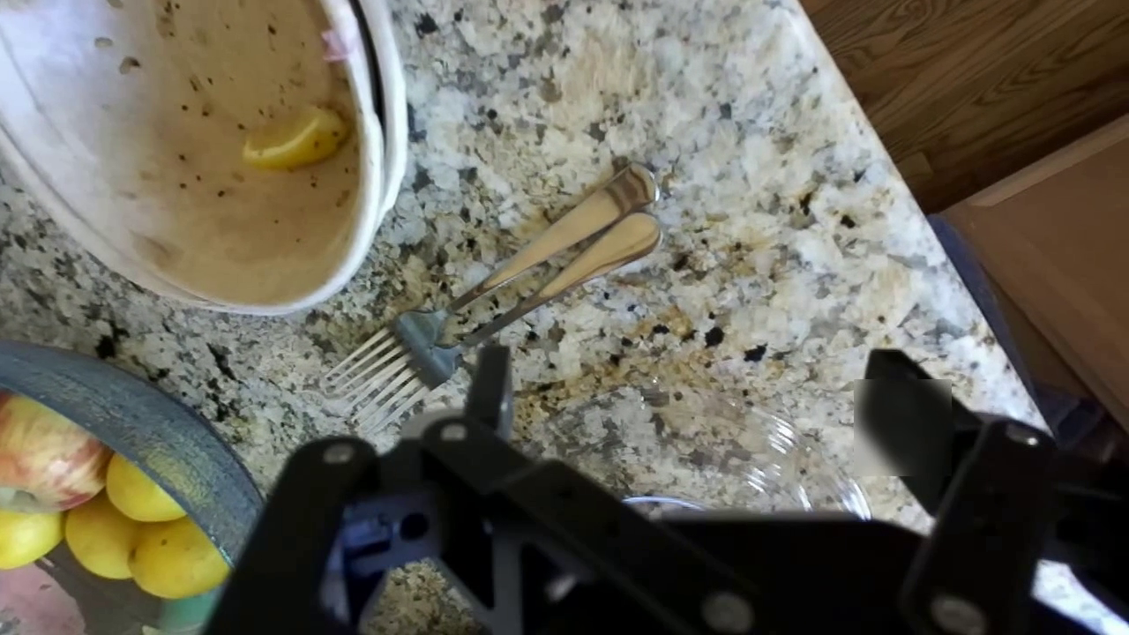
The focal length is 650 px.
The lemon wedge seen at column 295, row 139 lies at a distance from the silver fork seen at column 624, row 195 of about 15cm.
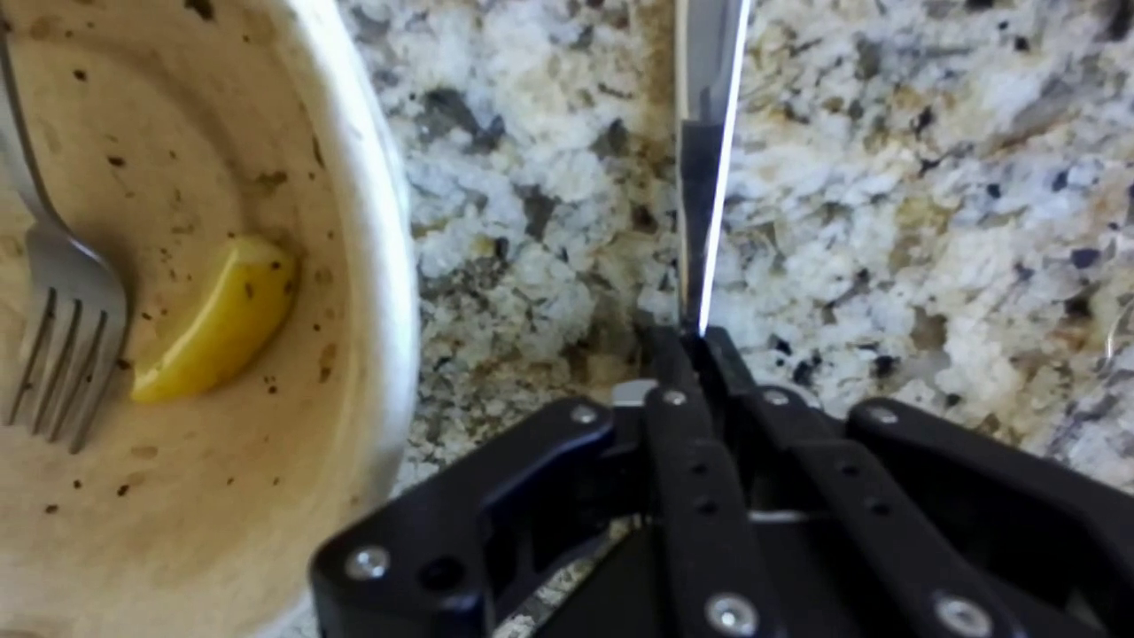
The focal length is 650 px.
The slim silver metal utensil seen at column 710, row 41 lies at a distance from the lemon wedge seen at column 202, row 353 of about 14cm.
